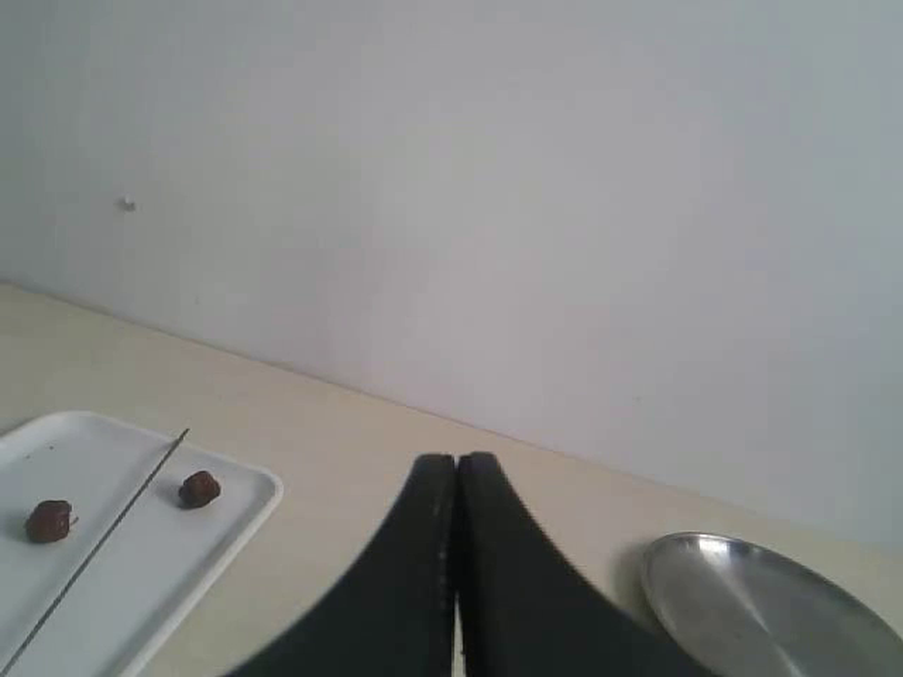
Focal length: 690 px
In the eye-in-hand camera, how far vertically is the white tray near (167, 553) from the gripper's approach line? Measure in mm. Down: 216 mm
From the tips of the fingers, how far is it to the thin metal skewer? Measure in mm. 347 mm
Give me the side offset to the white tray, measured from the fingertips. Measure in mm. Left: 172 mm
How far should the end effector advance along its axis to be level with the white tray? Measure in mm. 254 mm
